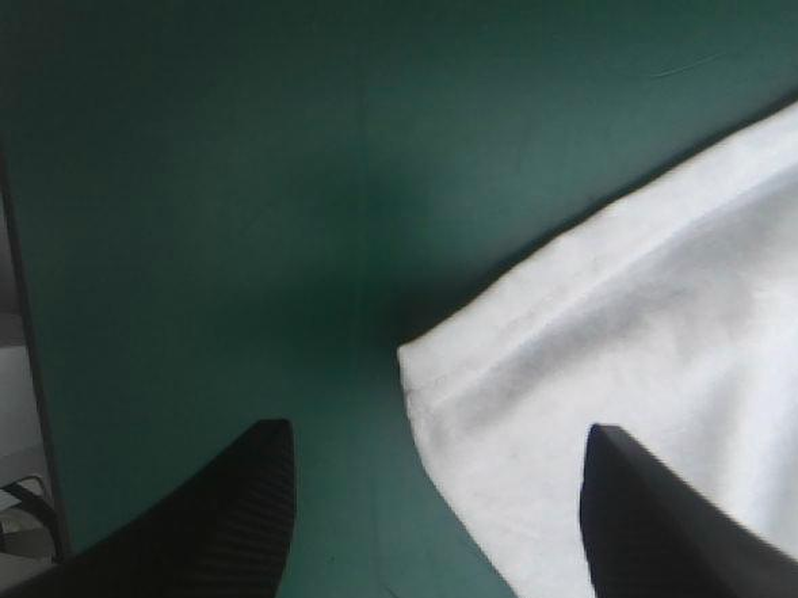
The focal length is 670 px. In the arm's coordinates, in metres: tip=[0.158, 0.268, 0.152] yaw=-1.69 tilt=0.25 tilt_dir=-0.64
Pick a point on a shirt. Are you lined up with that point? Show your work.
Shirt: pixel (679, 339)
Where the gripper would land: (410, 383)
Gap right in the picture ≈ 0.073 m
Gap up in the picture ≈ 0.012 m
Picture right, in the arm's axes = (cos(yaw), sin(yaw)) = (cos(-1.69), sin(-1.69)) = (-0.119, -0.993)
Picture up, in the arm's axes = (-sin(yaw), cos(yaw)) = (0.993, -0.119)
Move = gap right * picture right + gap up * picture up = 0.073 * (-0.119, -0.993) + 0.012 * (0.993, -0.119) = (0.003, -0.074) m
New position = tip + move = (0.158, 0.268) + (0.003, -0.074) = (0.161, 0.194) m
Length of the move = sqrt(0.003^2 + (-0.074)^2) = 0.074 m
Lined up (within 0.02 m)? 0.074 >= 0.02, so no
